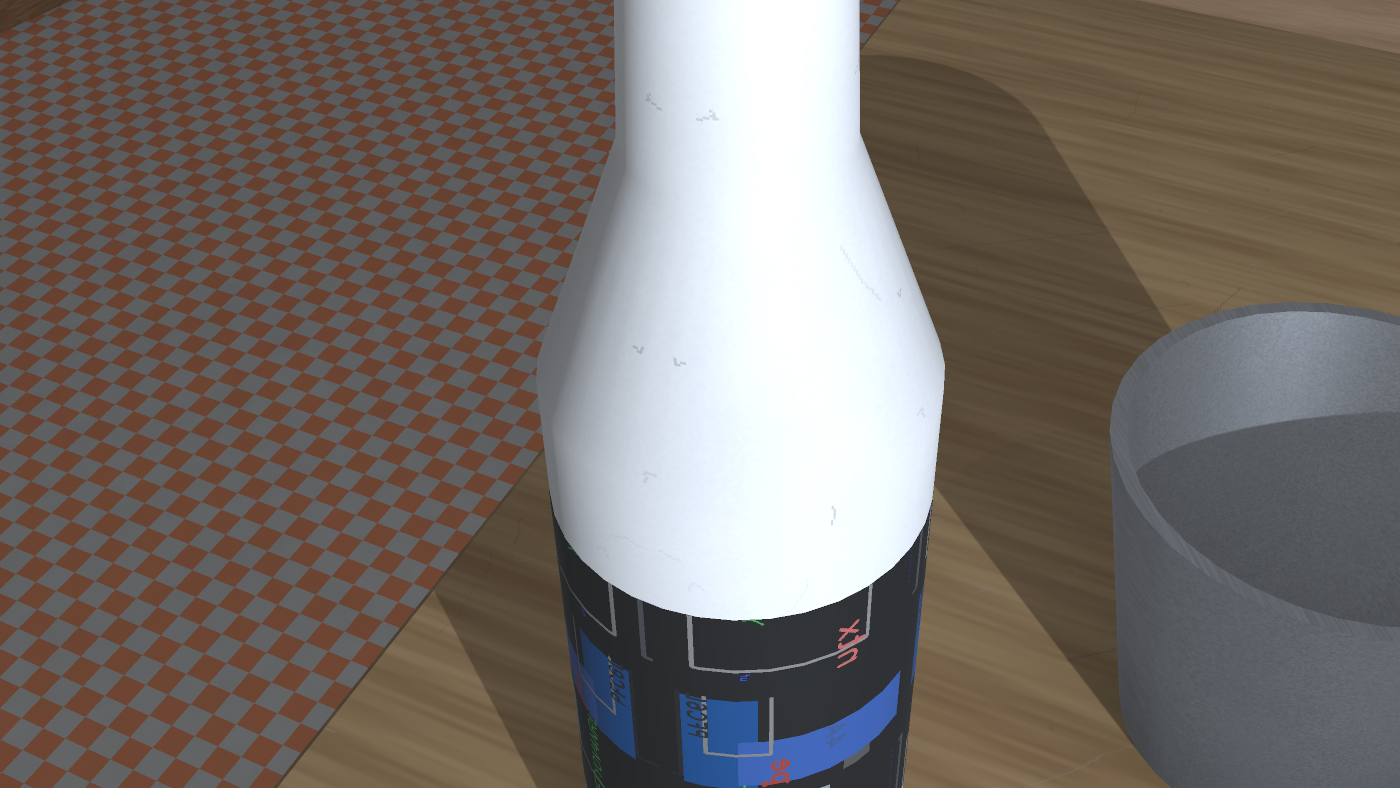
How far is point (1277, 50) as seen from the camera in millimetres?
561

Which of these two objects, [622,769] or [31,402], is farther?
[31,402]

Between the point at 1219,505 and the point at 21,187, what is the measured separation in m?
2.03

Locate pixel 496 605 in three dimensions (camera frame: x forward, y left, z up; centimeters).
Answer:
(38.6, 4.8, -5.0)

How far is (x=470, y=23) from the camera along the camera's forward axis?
7.843ft

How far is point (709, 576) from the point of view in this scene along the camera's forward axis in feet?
0.75

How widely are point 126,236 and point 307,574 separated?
0.65 metres

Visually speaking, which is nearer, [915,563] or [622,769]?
[915,563]

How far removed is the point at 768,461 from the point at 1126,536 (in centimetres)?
11.9

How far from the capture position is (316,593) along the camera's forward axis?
158.8cm

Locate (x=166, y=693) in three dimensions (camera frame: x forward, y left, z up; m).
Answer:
(1.503, 0.492, -0.276)

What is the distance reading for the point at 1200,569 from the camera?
28.5 centimetres

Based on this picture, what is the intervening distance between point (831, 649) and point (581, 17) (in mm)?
2242

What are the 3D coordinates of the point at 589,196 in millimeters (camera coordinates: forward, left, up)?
(2064, 140, 250)

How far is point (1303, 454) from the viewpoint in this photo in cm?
35.4

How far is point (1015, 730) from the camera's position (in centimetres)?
35.6

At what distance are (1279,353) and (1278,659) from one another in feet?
0.26

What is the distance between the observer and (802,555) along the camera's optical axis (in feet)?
0.74

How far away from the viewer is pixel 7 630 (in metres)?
1.56

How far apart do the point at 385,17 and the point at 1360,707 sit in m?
2.28

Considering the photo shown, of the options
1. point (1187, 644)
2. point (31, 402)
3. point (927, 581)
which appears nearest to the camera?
point (1187, 644)

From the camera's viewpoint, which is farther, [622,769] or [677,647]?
[622,769]

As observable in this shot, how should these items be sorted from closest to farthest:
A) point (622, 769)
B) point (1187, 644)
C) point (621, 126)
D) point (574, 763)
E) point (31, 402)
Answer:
point (621, 126)
point (622, 769)
point (1187, 644)
point (574, 763)
point (31, 402)
